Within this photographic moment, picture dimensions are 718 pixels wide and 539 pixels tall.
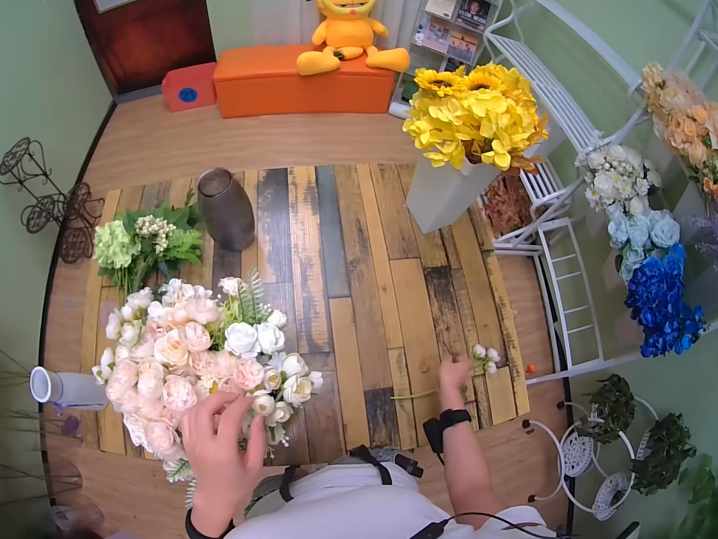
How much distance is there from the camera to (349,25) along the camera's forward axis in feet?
4.780

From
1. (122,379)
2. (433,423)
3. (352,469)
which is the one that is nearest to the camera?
(122,379)

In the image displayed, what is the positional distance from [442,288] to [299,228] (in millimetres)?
406

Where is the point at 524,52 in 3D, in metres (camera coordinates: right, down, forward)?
(0.907, -1.119, 1.208)

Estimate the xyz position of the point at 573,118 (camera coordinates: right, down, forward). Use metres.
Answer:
(0.973, -0.649, 1.052)

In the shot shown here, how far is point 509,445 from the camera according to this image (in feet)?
3.960

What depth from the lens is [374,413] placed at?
66.9 cm

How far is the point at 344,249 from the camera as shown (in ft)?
2.667

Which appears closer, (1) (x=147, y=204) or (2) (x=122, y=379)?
(2) (x=122, y=379)

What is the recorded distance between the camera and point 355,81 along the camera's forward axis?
167.8 cm

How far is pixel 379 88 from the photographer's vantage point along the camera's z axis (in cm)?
171.5

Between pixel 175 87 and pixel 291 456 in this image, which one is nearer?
pixel 291 456

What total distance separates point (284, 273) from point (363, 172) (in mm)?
378

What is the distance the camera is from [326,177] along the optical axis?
0.884m

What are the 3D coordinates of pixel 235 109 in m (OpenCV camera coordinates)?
(-0.749, -0.982, 1.662)

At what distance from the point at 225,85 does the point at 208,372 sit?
182.4 cm

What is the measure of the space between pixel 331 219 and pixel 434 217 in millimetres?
271

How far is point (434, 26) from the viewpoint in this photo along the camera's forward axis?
146.9cm

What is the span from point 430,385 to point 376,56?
1730 mm

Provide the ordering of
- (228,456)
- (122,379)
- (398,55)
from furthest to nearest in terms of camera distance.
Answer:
(398,55) > (122,379) > (228,456)

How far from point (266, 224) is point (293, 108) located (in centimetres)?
128.8

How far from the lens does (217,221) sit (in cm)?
64.1

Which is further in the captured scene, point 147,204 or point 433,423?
point 147,204
